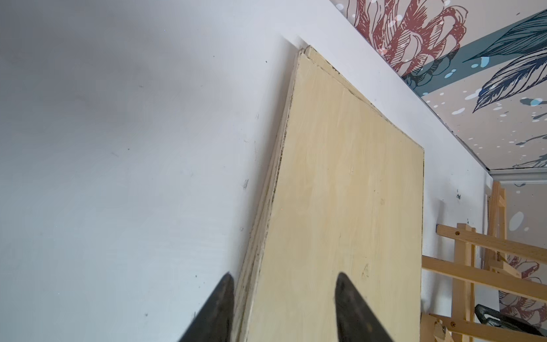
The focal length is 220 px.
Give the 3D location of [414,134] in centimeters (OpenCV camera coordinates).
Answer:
(27.4, -6.7, 41.5)

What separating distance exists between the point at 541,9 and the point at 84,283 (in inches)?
23.05

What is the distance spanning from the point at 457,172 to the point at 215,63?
62.0 cm

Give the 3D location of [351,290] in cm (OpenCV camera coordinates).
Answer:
(2.9, 4.1, 8.3)

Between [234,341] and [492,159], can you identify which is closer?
[234,341]

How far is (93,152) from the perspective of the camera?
15.1 centimetres

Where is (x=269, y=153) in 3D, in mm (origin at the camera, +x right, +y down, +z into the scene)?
(-4, -17, 228)

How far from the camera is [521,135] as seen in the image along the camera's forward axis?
55.3cm

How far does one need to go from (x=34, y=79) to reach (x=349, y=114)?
27.1cm

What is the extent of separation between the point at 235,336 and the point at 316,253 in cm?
9.5

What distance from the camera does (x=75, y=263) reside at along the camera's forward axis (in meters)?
0.145

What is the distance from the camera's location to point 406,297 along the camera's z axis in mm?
316

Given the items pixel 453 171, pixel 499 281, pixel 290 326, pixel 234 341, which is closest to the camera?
pixel 234 341

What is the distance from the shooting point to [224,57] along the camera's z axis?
205 mm

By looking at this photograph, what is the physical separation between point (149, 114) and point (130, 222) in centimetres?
7.4

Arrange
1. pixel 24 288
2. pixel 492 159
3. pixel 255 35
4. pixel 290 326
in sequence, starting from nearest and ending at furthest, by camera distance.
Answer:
pixel 24 288 < pixel 290 326 < pixel 255 35 < pixel 492 159

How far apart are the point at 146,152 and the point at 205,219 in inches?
2.60

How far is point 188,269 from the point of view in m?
0.180

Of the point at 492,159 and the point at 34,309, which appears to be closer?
the point at 34,309

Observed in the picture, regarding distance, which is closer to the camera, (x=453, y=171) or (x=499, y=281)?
(x=499, y=281)

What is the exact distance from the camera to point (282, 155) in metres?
0.207

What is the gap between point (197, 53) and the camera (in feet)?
0.628

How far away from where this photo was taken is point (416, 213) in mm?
349
